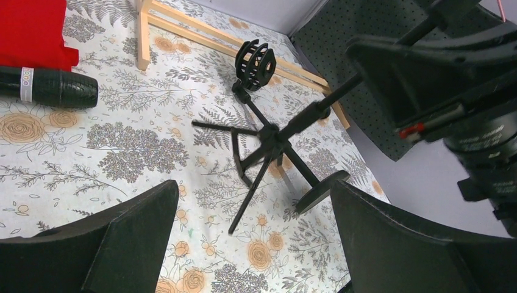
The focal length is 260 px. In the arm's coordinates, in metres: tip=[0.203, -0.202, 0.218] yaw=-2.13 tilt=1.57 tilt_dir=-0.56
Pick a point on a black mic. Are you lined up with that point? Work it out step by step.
Black mic: pixel (60, 88)
Spot straight below the gripper: (143, 268)
Error right in the image ≈ -0.149 m
Error up in the image ≈ 0.156 m
Image right, in the arm's axes = (cos(yaw), sin(yaw)) = (cos(-2.13), sin(-2.13)) = (-0.531, -0.848)
Image up, in the arm's axes = (-sin(yaw), cos(yaw)) = (0.848, -0.531)
Move = error right * image right + error up * image up = -0.149 * (-0.531, -0.848) + 0.156 * (0.848, -0.531) = (0.211, 0.044) m
New position = tip + move = (0.203, -0.202) + (0.211, 0.044) = (0.414, -0.158) m
Length of the move = sqrt(0.211^2 + 0.044^2) = 0.216 m
Lined up (within 0.02 m)? 0.216 >= 0.02, so no
